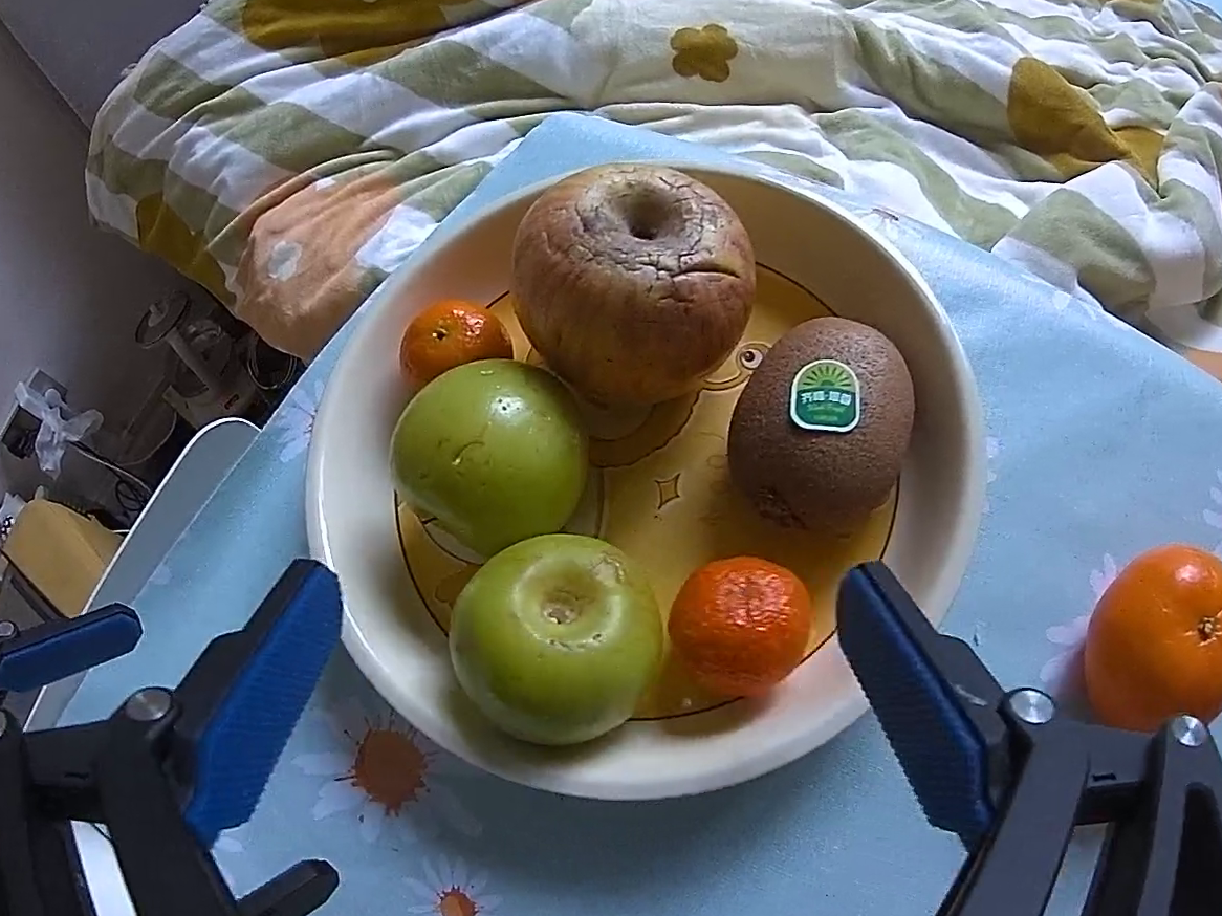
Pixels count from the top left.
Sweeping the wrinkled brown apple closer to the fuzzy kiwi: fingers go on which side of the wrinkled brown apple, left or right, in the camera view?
left
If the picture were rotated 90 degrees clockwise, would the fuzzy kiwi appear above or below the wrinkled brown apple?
below
